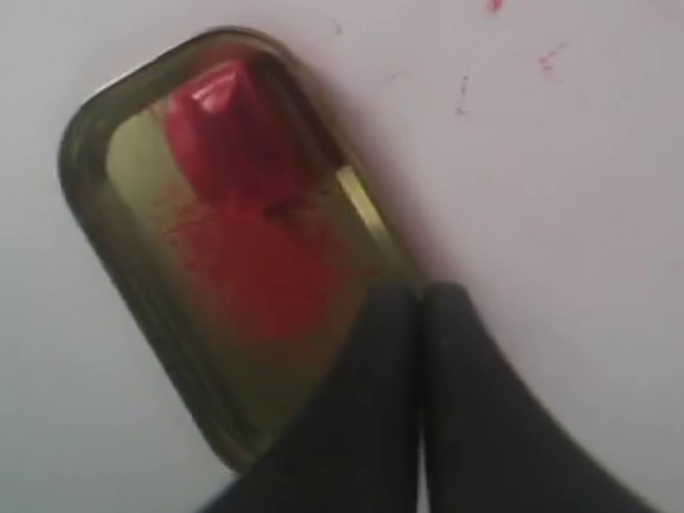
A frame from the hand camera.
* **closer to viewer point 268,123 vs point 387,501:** point 387,501
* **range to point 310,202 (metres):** 0.256
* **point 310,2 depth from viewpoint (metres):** 0.259
